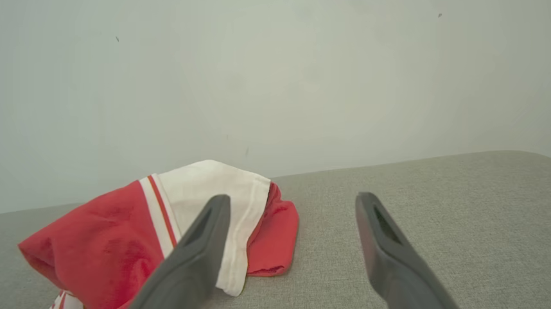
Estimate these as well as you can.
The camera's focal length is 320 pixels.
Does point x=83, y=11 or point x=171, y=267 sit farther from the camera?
point x=83, y=11

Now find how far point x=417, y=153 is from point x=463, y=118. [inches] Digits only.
4.1

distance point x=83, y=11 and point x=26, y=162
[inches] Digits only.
13.8

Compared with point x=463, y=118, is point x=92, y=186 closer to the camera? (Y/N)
N.

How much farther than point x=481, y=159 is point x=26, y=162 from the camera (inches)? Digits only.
11.2

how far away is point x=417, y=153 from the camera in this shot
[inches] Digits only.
24.0

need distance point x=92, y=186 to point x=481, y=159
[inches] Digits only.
29.8

